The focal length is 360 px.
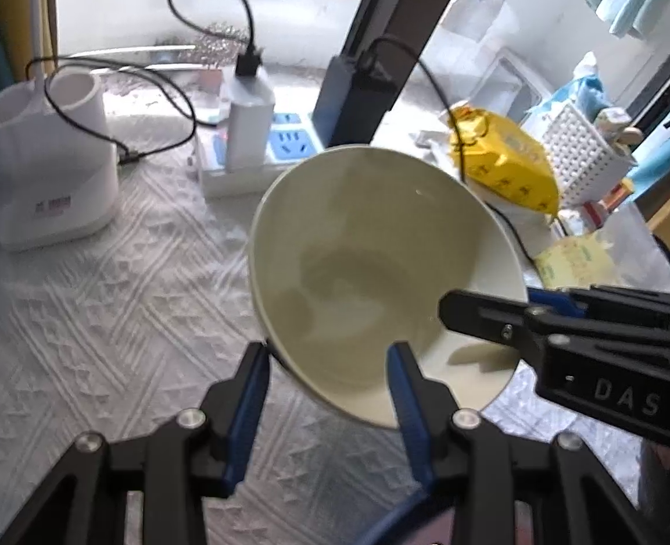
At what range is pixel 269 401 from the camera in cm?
18.5

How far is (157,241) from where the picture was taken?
0.21 metres

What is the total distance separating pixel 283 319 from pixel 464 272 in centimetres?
9.3

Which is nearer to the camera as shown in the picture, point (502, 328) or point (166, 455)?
point (166, 455)

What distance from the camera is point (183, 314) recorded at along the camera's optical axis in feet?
0.63

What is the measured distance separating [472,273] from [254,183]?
0.515 ft

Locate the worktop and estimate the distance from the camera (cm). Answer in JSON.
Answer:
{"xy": [38, 353], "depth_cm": 14.7}

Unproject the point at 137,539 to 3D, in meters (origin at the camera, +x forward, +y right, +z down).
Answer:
(0.122, -0.099, 0.137)

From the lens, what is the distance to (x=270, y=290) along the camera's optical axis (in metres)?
0.16

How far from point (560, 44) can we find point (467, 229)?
232.3cm

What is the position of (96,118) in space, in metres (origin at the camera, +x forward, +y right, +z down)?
(0.173, -0.151, -0.097)

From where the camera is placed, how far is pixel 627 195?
40.2 cm

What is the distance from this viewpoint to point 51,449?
0.413 feet

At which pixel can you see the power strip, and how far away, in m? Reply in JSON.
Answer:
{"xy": [288, 144], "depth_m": 0.252}

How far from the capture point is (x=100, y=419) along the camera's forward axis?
146 millimetres

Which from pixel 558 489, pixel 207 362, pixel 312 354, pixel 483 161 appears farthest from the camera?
pixel 483 161

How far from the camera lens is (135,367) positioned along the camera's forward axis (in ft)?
0.55

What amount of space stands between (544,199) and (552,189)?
1.4 cm

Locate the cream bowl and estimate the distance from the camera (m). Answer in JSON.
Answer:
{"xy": [375, 266], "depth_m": 0.190}

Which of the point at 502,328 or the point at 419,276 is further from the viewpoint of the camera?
the point at 419,276
